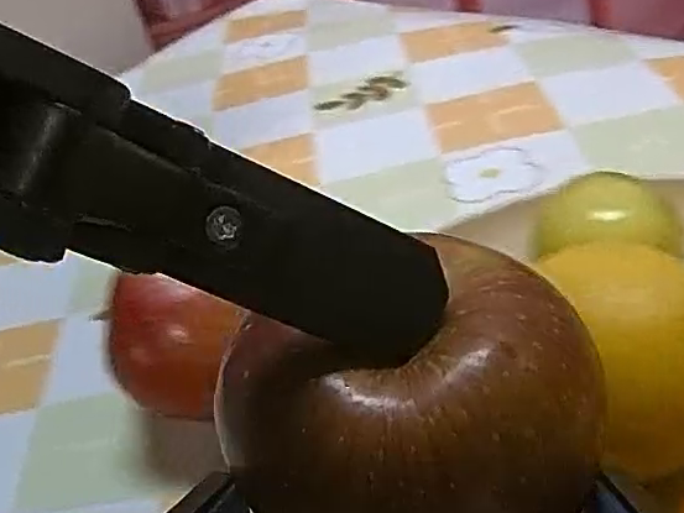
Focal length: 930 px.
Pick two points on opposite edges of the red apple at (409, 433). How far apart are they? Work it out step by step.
Actual size ≈ 5.5 cm
Opposite edges: (249, 505), (596, 351)
Apparent size = √((596 − 249)² + (505 − 351)²) = 380 px
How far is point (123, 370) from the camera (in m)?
0.260
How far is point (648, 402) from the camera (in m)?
0.196
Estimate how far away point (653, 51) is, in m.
0.449
